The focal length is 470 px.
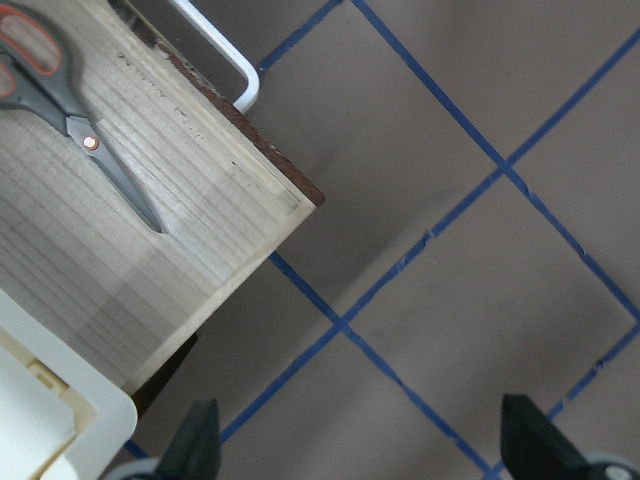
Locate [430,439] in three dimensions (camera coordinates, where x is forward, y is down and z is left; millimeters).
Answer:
(498, 214, -116)

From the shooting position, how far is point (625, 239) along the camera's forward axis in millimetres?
505

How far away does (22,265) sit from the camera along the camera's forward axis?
13.13 inches

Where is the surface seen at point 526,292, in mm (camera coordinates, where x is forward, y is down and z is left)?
(499, 56, -219)

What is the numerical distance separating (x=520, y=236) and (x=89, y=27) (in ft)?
1.443

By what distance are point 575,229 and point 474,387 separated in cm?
20.2

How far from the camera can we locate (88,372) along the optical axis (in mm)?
251

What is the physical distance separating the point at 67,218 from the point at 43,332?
11.6 cm

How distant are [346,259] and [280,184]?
0.604ft

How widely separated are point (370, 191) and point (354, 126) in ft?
0.223

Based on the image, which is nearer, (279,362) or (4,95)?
(4,95)

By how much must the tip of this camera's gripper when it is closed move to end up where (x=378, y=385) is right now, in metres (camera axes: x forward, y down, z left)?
(0.330, 0.096, -0.048)

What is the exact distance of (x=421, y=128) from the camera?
0.480m

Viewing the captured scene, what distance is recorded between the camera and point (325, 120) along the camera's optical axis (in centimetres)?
47.1

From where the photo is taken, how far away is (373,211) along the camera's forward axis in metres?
0.480

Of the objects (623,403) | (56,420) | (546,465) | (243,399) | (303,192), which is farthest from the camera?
(623,403)

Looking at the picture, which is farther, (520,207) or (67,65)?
(520,207)

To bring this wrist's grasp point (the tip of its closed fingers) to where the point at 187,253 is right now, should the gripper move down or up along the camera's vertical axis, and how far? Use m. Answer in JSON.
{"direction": "up", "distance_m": 0.048}

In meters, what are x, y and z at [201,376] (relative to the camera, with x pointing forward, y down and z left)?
(0.474, 0.139, 0.123)

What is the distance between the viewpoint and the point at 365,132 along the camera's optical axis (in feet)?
1.559

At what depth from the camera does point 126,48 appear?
311 millimetres

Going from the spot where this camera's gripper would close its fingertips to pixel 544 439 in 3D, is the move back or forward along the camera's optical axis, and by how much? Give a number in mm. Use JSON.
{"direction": "back", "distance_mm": 43}

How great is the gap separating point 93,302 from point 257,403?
21.2 centimetres

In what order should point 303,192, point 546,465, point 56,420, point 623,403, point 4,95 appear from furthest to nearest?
point 623,403, point 4,95, point 303,192, point 56,420, point 546,465

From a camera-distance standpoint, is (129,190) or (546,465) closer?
(546,465)

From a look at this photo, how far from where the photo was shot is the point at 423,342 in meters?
0.492

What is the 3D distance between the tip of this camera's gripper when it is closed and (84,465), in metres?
0.129
